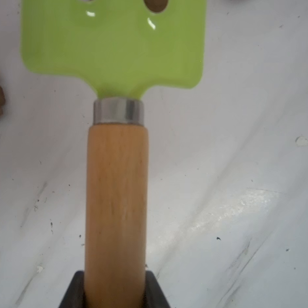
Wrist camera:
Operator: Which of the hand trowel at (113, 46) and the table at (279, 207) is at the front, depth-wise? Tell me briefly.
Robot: Closer: the hand trowel
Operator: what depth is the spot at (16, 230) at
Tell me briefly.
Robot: It's roughly 17.0 cm from the lens.
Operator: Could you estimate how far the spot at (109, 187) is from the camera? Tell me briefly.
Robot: The camera is 6.8 cm from the spot at (109, 187).
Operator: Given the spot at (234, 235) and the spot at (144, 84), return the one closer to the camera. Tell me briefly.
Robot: The spot at (144, 84) sits closer.
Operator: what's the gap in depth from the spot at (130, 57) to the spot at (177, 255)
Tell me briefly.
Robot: Around 11.3 cm, I think.
